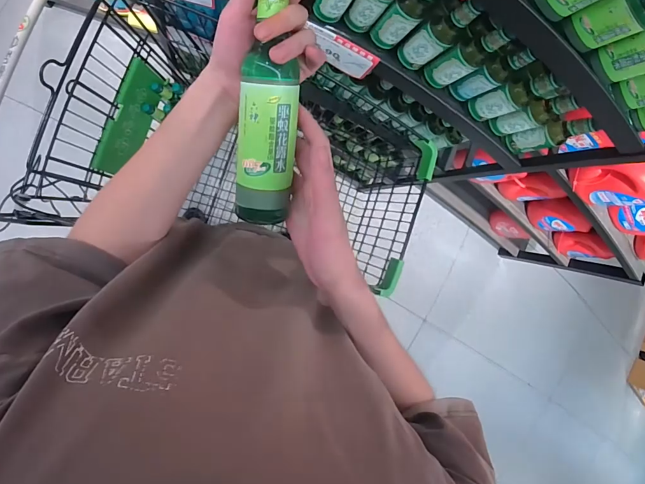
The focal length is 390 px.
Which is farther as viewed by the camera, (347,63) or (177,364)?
(347,63)

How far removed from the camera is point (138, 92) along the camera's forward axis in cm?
72.5

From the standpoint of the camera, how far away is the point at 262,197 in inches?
12.92

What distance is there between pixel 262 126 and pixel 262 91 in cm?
2.8

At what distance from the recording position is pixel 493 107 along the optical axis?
1.907ft

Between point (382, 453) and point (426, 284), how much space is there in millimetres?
1456

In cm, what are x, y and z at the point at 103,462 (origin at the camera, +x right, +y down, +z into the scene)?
(-9.5, 10.3, 13.9)

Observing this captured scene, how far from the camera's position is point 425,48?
53.4 centimetres

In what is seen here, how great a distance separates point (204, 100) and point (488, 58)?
43.1 cm

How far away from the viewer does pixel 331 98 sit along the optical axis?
33.34 inches

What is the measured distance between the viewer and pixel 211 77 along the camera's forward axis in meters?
0.310

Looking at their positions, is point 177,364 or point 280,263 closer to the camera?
point 177,364

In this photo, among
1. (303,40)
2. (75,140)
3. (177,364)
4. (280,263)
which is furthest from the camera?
(75,140)

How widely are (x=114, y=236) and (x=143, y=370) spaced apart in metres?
0.159

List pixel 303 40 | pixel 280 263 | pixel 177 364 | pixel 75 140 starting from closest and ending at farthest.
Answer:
1. pixel 177 364
2. pixel 303 40
3. pixel 280 263
4. pixel 75 140

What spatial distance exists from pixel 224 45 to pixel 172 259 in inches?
7.55

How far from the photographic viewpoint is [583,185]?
77.9 centimetres

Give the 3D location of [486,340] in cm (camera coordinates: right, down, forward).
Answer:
(80.2, 44.4, 171.2)

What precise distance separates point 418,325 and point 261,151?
57.98 inches

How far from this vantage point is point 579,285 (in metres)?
1.870

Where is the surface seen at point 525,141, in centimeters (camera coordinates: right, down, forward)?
(37.3, -17.6, 62.0)

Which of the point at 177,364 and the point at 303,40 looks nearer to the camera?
the point at 177,364

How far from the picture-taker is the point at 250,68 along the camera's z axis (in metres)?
0.290
